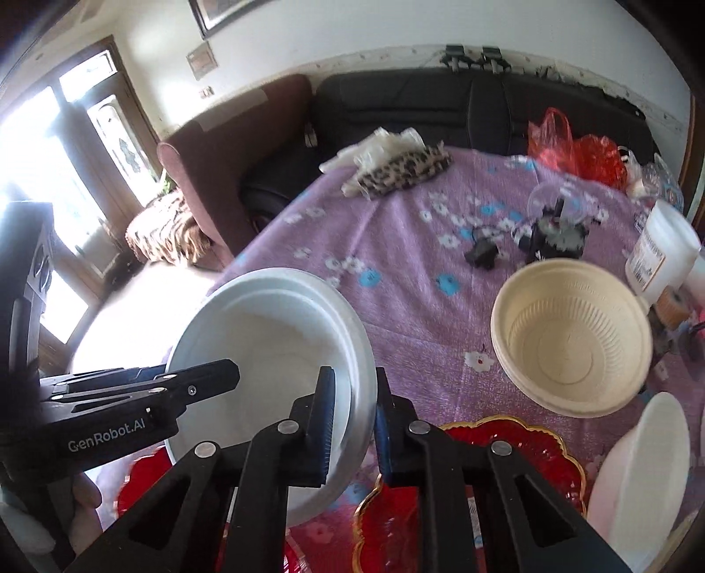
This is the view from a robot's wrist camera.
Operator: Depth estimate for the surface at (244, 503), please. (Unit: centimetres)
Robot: 4.6 cm
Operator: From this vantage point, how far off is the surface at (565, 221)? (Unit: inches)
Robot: 7.7 in
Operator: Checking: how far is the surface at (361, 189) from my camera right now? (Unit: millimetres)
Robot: 377 mm
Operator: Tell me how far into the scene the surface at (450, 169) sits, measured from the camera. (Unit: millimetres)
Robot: 383 mm
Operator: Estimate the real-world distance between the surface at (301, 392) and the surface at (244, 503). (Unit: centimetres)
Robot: 10.3 cm
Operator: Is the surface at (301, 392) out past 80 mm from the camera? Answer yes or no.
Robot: yes
